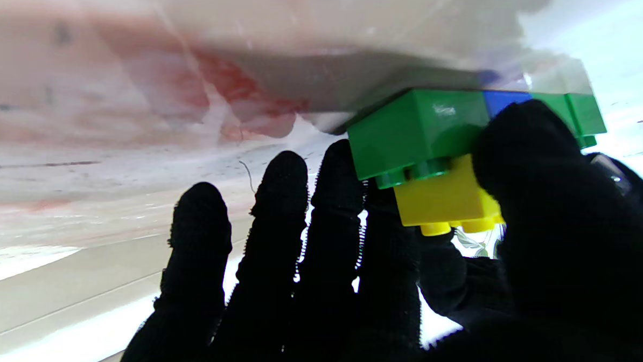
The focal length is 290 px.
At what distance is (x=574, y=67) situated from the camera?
94 millimetres

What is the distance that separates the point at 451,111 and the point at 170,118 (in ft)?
0.235

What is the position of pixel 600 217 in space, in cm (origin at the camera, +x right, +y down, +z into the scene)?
(5.1, 0.7, 5.5)

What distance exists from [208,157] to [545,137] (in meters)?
0.096

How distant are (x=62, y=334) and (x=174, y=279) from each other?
400 mm

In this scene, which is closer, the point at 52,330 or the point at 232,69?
the point at 232,69

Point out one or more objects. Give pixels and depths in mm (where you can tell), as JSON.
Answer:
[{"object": "green brick", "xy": [418, 132], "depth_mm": 76}, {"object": "yellow brick", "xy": [445, 199], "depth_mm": 85}, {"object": "blue brick", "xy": [502, 98]}]

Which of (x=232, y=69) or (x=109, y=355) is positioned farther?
(x=109, y=355)

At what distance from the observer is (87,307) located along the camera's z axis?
1.202 feet

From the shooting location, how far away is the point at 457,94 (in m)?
0.084

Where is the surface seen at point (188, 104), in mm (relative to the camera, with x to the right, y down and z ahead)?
(-29, -17, 63)

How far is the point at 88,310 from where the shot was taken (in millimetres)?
366

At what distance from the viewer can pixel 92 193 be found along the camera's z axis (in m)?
0.117

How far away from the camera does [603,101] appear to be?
15.8 centimetres

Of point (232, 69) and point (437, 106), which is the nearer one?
point (232, 69)

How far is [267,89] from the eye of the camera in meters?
0.064

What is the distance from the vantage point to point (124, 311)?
38.4 centimetres

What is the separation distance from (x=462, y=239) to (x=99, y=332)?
2.505ft
